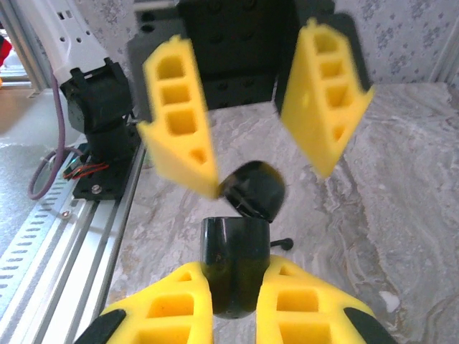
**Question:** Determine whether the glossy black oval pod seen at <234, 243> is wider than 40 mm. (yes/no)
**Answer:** No.

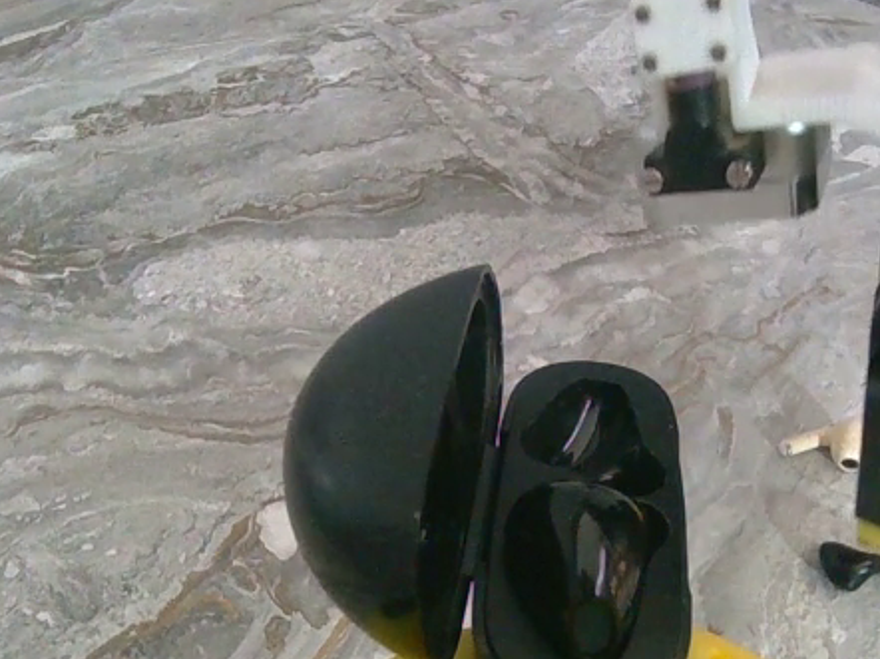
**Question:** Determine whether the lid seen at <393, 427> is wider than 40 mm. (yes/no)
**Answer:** No.

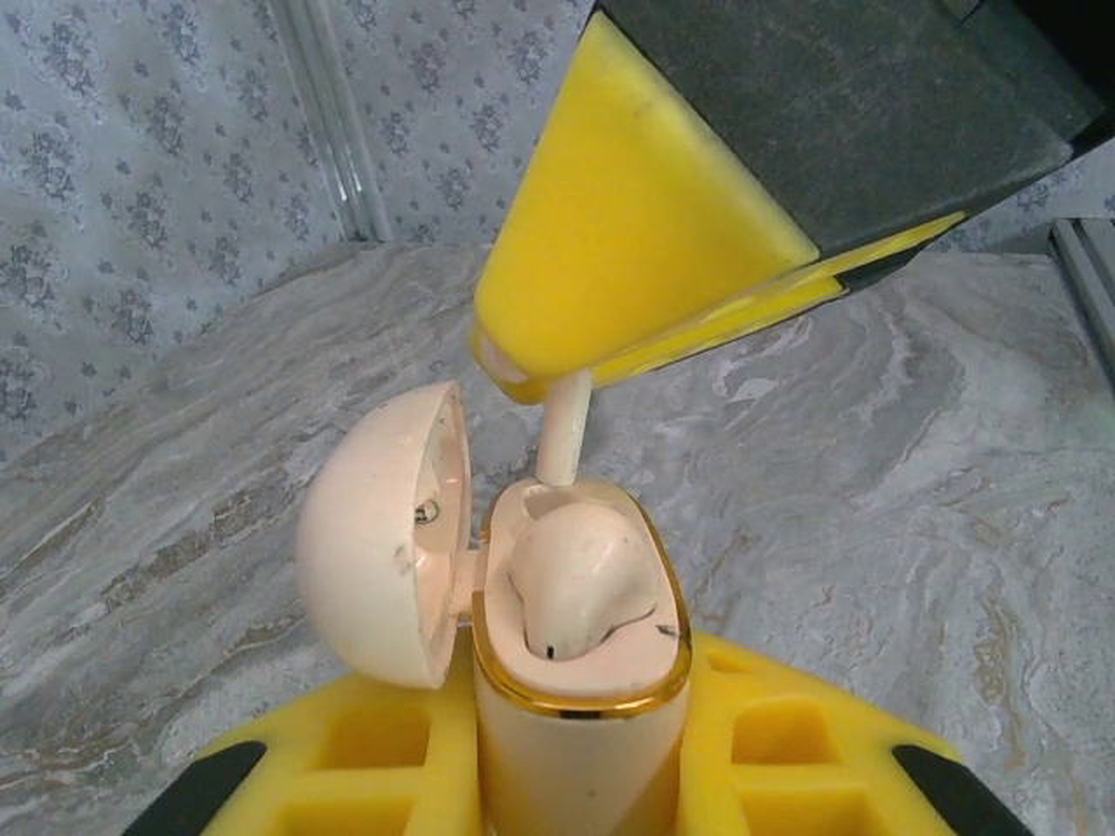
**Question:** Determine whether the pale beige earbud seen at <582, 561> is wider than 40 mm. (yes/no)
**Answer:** No.

